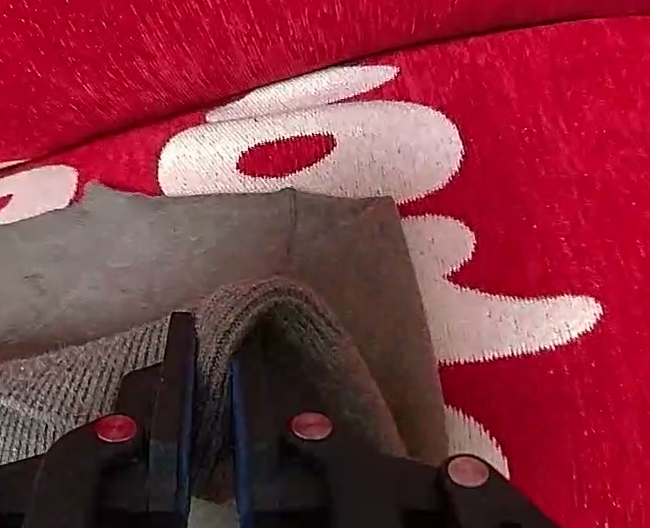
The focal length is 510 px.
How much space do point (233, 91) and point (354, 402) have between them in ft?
0.57

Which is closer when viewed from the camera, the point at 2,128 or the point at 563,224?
the point at 563,224

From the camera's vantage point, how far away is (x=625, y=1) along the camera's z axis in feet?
0.68

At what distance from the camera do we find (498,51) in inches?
9.14

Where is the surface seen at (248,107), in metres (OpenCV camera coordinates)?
(-0.038, -0.080, 0.251)

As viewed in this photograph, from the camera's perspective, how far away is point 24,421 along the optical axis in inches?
4.90

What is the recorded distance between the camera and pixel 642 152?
0.19 m

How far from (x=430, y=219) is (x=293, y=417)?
0.413 ft

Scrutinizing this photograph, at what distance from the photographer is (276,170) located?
0.22m

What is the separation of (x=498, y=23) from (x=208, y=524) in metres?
0.24

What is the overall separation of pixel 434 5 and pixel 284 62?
7.5cm

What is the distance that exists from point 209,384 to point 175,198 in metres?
0.13

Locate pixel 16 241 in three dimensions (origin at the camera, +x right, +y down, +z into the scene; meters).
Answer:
(-0.161, -0.009, 0.235)

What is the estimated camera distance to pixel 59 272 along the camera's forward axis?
0.21 meters

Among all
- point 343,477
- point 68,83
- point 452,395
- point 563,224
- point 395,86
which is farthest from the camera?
point 395,86

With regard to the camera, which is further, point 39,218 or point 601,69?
point 39,218

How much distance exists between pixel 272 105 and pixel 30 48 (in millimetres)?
122

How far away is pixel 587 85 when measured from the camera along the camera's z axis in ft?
0.69

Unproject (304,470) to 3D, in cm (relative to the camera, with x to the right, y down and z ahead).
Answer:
(-0.2, 3.3, 7.8)

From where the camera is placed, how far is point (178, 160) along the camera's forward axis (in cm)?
23.5

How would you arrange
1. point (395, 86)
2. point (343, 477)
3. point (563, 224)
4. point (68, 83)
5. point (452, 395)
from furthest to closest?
point (395, 86), point (68, 83), point (563, 224), point (452, 395), point (343, 477)

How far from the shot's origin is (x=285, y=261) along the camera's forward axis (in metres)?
0.18
